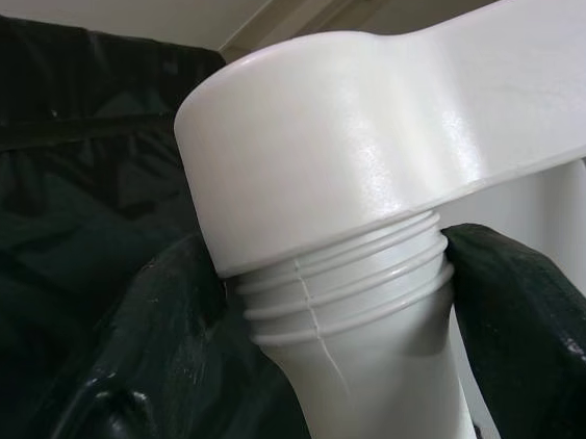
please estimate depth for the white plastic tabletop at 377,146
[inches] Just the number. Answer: 2.9
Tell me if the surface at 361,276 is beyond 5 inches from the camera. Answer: Nope
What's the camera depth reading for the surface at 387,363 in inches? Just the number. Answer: 3.0
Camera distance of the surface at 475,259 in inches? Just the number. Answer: 3.0
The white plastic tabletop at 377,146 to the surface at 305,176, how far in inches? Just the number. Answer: 0.5
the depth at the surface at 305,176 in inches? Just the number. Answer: 2.8
